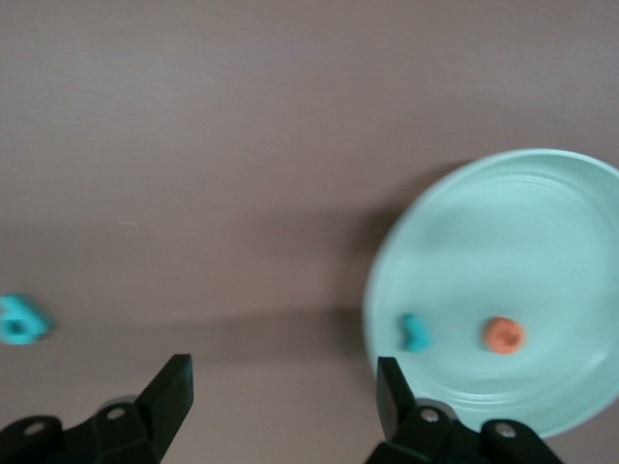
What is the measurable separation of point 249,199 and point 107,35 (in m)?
0.125

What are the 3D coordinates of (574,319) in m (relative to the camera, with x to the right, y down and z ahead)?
(0.184, 0.061, 0.261)

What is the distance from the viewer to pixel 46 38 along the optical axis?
0.214 meters

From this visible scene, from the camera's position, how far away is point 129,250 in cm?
24.1

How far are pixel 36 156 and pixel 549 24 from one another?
324 mm

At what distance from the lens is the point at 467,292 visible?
0.253m

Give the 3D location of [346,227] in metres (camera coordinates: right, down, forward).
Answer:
(0.023, -0.004, 0.245)

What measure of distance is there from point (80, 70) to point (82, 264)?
0.392 ft

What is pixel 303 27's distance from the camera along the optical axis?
220 millimetres

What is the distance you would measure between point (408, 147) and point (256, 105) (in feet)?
0.322

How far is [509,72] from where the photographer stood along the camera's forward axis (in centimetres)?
23.1

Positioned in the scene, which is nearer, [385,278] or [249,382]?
[385,278]

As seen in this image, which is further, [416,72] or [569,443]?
[569,443]

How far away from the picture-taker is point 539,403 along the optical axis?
26.7 cm

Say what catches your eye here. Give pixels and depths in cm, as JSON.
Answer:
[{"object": "green plate", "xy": [542, 251], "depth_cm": 25.0}]

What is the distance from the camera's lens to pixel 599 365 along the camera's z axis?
0.851 feet

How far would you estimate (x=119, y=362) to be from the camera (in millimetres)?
256

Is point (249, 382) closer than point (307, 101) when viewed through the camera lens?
No
